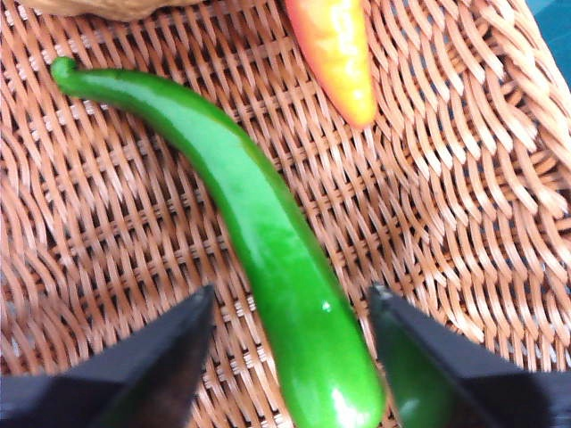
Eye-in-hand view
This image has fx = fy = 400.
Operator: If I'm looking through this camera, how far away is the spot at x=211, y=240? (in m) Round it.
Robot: 0.16 meters.
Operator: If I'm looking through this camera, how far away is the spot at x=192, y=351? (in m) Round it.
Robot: 0.11 meters.
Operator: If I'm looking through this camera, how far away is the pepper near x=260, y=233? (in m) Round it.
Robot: 0.13 meters.
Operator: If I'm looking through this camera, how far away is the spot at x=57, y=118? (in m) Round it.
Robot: 0.16 meters.
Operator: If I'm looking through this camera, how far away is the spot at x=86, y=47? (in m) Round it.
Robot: 0.16 meters.
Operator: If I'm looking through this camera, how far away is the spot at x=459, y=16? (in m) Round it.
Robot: 0.13 meters.
